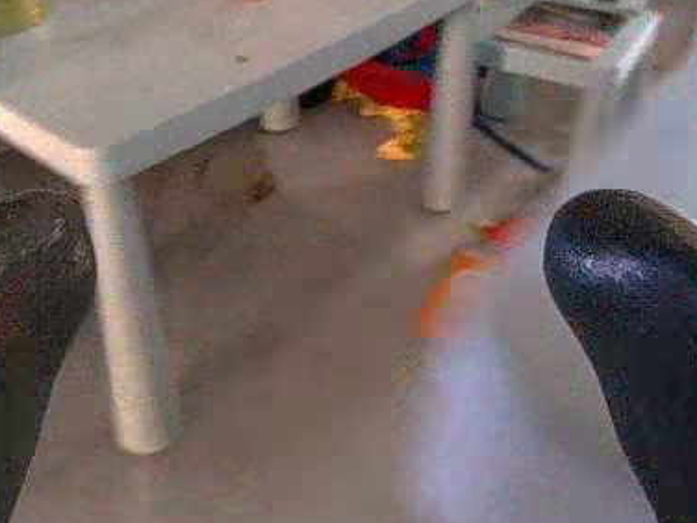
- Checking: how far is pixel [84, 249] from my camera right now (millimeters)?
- 97 mm
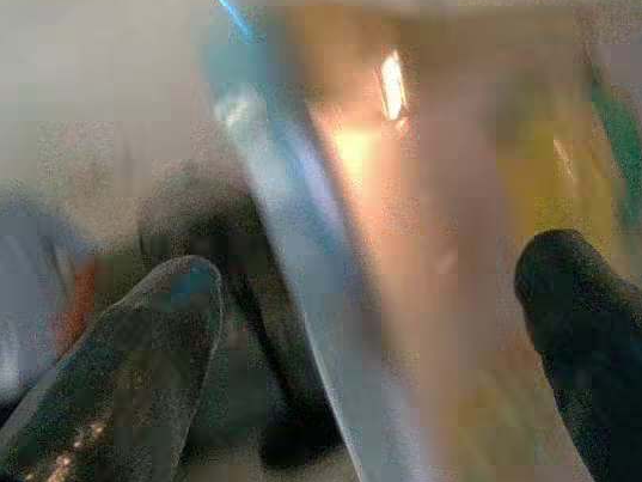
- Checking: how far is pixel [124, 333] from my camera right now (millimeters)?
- 70 mm
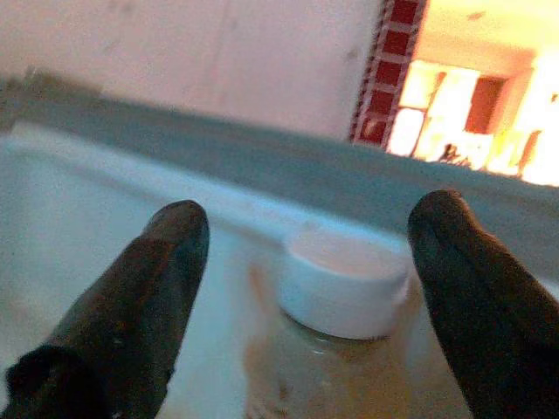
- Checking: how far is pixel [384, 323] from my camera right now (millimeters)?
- 87 mm
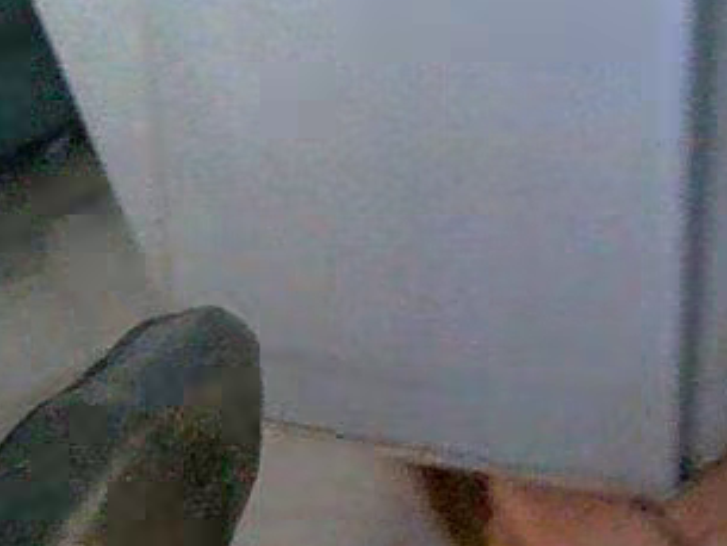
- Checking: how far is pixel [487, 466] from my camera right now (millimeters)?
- 799 mm
